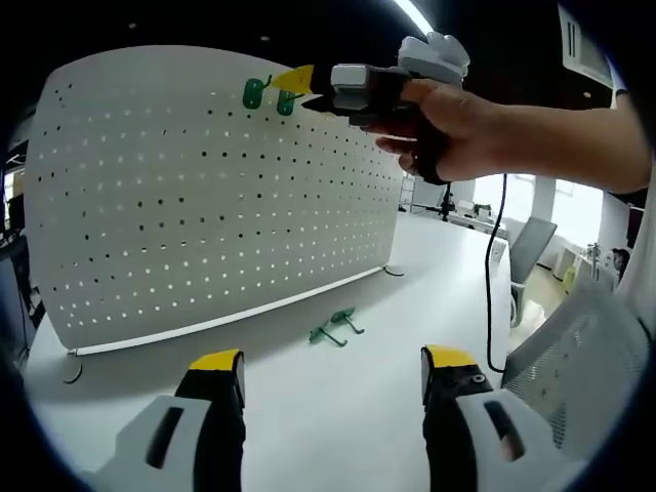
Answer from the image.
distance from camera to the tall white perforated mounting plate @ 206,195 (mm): 219
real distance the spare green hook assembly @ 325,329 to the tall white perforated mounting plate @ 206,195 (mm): 240
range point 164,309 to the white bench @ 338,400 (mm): 238
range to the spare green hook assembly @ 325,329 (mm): 300
